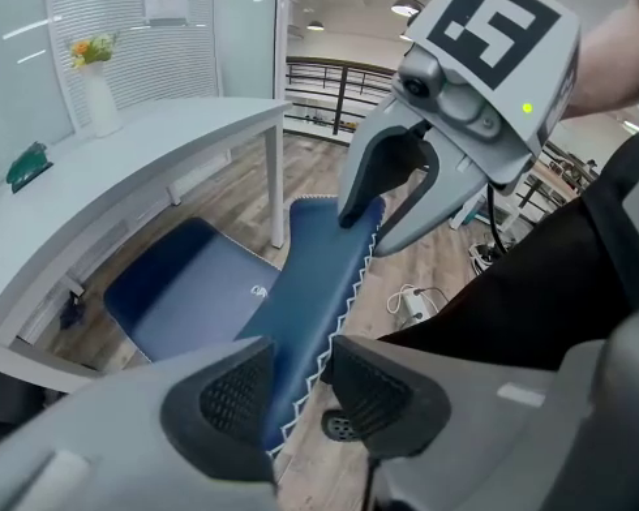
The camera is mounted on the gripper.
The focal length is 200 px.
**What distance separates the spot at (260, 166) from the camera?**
It's about 1.73 m away.

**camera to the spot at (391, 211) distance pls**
Close to 1.50 m.

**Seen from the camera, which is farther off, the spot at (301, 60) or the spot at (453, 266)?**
It's the spot at (301, 60).

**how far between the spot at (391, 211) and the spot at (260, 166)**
It's about 1.28 m.

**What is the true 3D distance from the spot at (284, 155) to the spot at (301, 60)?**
1.30 m or so.

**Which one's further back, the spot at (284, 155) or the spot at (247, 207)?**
Looks like the spot at (284, 155).

